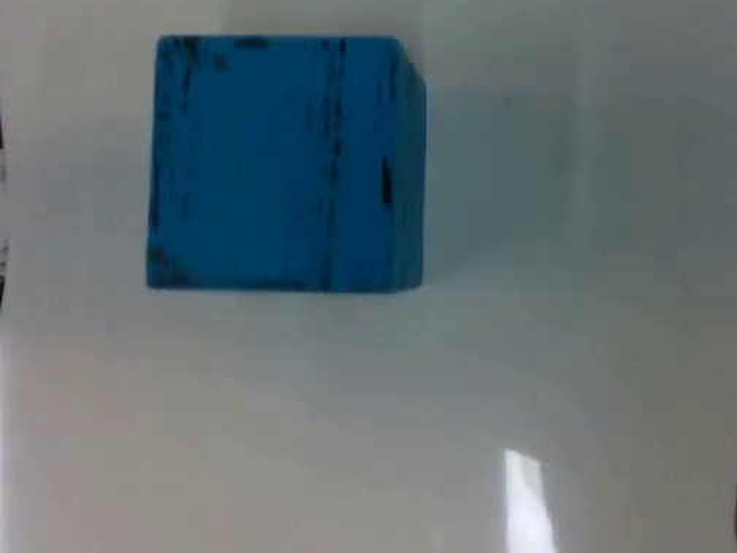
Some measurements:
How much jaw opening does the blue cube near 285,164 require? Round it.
Roughly 0.06 meters
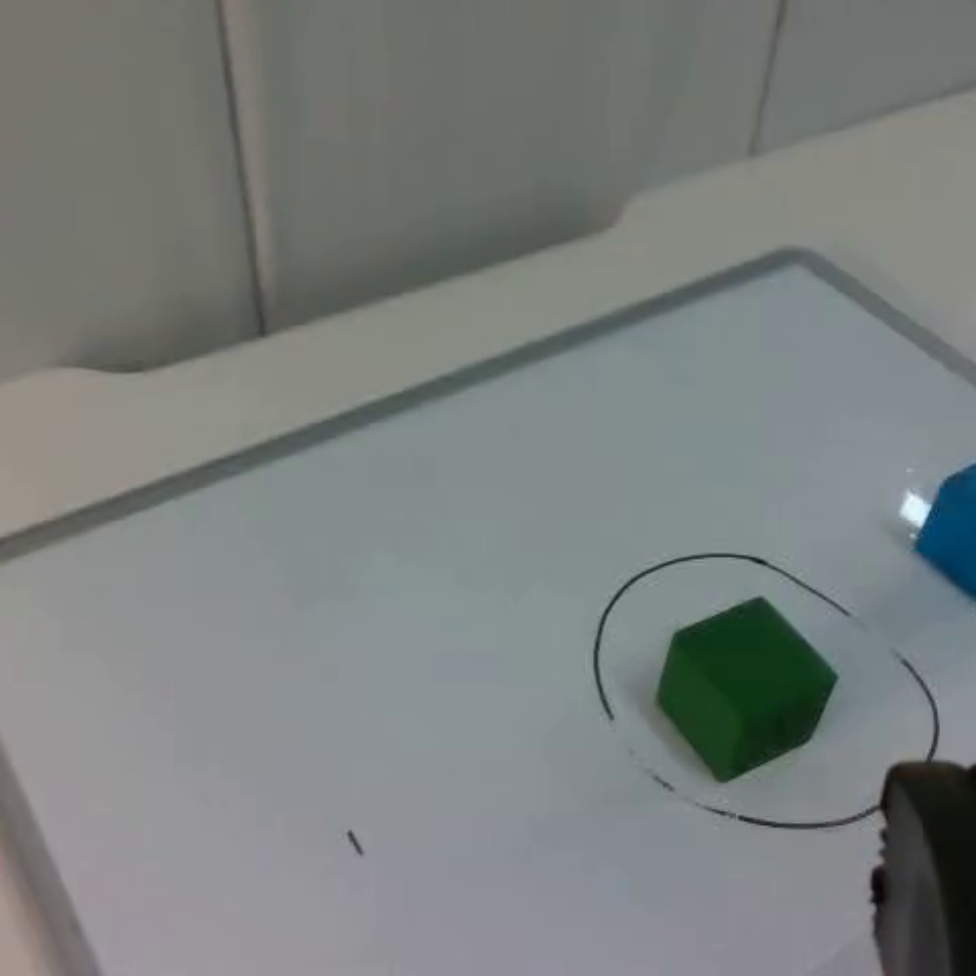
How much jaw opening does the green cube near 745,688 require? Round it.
Roughly 0.07 meters
